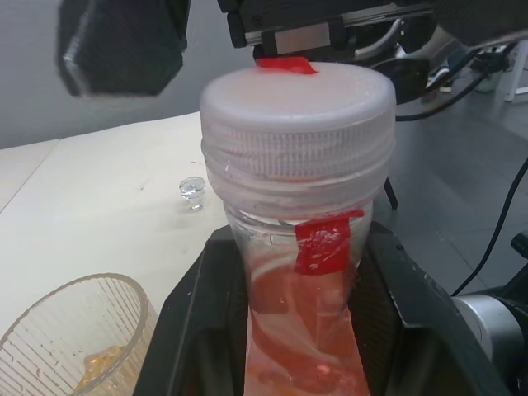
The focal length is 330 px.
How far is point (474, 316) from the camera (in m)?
0.300
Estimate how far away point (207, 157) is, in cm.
6.2
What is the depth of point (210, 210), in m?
0.362
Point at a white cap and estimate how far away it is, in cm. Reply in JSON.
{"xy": [298, 146], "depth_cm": 5.2}
